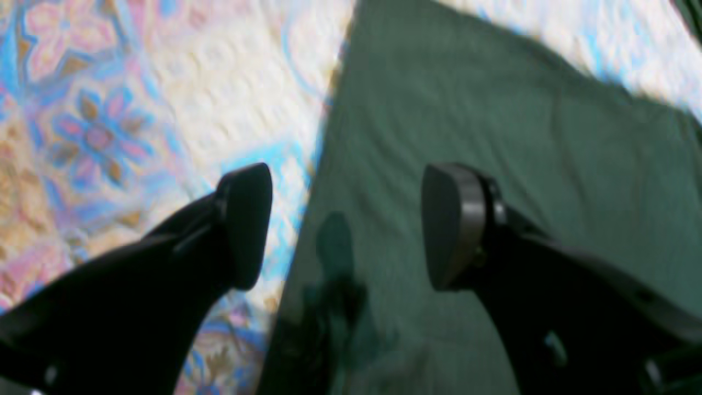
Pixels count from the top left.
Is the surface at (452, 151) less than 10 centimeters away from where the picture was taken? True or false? False
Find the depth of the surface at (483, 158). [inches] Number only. 9.4
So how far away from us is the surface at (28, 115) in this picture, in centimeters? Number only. 19.6
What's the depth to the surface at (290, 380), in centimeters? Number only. 19.8
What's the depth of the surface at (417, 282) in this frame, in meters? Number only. 0.217
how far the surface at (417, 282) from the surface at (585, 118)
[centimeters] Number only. 20.7
